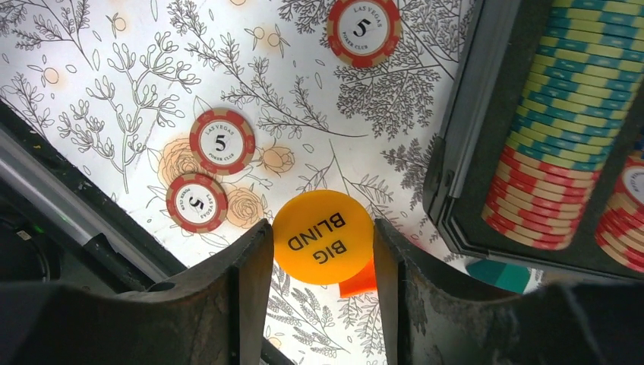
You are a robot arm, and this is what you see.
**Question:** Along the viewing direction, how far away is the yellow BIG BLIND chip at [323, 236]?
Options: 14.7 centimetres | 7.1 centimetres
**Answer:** 14.7 centimetres

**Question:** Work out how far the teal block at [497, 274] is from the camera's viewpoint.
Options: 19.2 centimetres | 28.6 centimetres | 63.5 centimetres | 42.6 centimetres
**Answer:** 19.2 centimetres

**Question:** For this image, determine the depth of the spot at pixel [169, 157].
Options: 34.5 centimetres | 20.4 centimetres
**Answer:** 20.4 centimetres

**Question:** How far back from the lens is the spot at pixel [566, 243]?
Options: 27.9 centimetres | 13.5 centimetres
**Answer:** 13.5 centimetres

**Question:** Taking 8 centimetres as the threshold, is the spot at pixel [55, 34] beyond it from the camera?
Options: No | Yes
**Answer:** Yes

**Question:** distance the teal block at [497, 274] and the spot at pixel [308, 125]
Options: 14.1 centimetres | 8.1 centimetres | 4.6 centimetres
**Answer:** 14.1 centimetres

